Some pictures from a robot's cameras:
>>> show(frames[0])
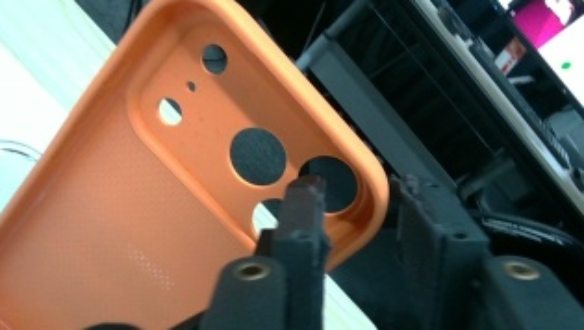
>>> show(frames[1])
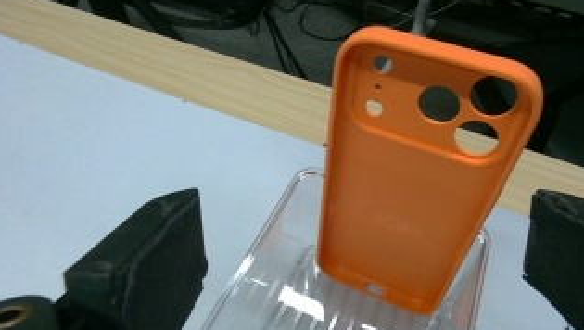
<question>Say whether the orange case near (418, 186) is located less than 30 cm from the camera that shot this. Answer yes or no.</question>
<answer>yes</answer>
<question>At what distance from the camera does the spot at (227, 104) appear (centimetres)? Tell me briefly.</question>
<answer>About 39.6 cm.</answer>
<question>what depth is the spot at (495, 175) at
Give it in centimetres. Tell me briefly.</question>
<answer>Its depth is about 15.6 cm.</answer>
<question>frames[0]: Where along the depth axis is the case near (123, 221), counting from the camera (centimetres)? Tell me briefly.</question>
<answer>The camera is 10.6 cm from the case near (123, 221).</answer>
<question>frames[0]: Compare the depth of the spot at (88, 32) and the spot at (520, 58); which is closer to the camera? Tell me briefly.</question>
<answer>The spot at (88, 32), by the look of it.</answer>
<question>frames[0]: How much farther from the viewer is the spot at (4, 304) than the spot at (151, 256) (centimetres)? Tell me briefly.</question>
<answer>by 3.2 cm</answer>
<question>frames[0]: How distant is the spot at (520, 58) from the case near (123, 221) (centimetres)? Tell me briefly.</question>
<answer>I'd say 143.1 cm.</answer>
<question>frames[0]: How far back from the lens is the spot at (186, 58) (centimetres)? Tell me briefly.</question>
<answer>8.7 cm, roughly.</answer>
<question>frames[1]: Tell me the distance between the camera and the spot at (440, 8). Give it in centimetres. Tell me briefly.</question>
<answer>Somewhere near 167.2 cm.</answer>
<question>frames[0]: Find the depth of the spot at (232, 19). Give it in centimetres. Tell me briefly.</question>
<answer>The depth is 9.2 cm.</answer>
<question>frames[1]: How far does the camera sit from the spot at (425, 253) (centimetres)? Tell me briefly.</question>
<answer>It's about 20.0 cm away.</answer>
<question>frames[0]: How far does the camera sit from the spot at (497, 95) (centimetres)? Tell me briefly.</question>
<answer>97.3 cm, roughly.</answer>
